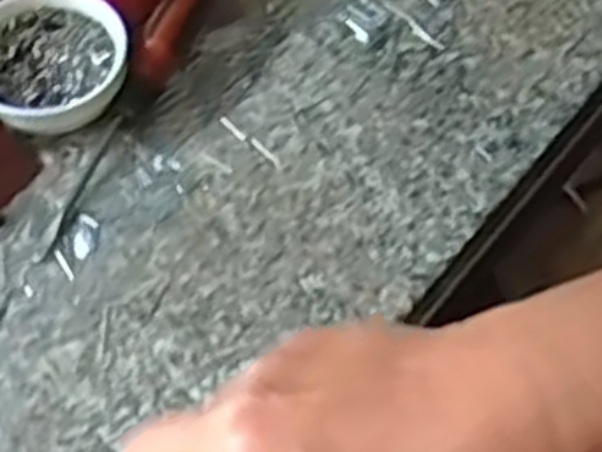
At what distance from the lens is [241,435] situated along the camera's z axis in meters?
0.271

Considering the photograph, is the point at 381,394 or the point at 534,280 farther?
the point at 534,280

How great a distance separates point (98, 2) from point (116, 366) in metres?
0.172

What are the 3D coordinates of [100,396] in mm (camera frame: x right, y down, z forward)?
(-76, 65, 389)

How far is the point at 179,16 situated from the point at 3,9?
8.0 centimetres

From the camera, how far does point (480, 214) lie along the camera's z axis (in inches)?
17.08

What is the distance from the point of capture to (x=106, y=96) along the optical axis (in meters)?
0.449

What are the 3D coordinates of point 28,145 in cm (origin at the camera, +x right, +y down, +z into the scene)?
(-12.1, -3.6, 44.7)

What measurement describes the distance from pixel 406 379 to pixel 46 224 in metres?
0.209

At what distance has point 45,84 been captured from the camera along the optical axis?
1.481ft

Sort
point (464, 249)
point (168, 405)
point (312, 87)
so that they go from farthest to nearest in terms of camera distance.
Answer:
point (312, 87)
point (464, 249)
point (168, 405)

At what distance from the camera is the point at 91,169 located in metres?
0.443

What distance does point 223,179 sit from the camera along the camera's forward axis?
44.3 cm

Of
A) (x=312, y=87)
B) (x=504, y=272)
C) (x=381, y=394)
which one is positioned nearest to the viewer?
(x=381, y=394)

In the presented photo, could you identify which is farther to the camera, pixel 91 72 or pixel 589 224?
pixel 589 224

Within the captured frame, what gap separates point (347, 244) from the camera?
42.7 centimetres

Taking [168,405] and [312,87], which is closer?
[168,405]

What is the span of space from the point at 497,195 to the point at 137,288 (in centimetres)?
15.7

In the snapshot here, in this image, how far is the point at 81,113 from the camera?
1.465 feet

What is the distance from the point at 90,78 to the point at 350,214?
0.429 feet

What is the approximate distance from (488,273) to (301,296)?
22.94 inches

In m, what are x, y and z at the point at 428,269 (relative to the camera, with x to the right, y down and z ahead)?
(0.052, 0.018, 0.420)

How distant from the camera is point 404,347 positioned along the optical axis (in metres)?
0.286
